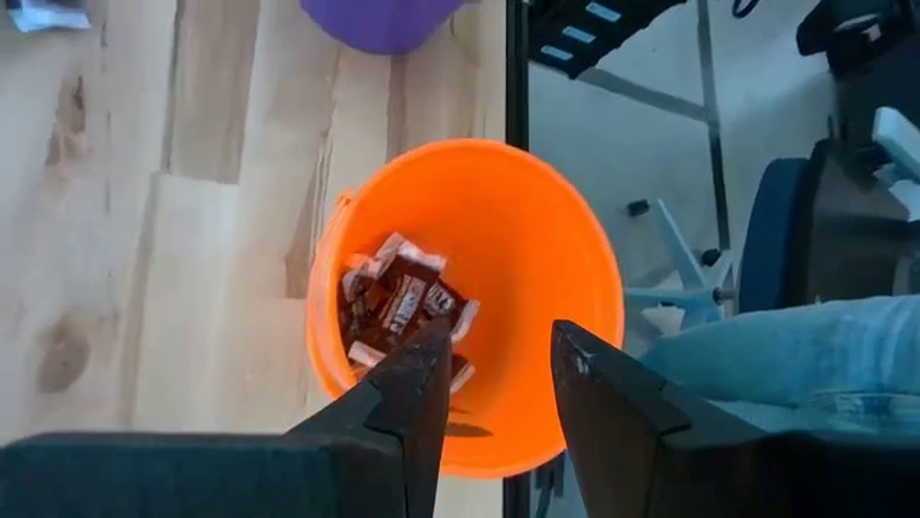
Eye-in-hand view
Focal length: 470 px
Q: Sighting down the gripper, is the orange basket at x=546, y=229 within 1 cm of that line?
A: no
Q: How far must I push the gripper forward so the fingertips line up with the orange basket at x=546, y=229? A rough figure will do.
A: 14 cm
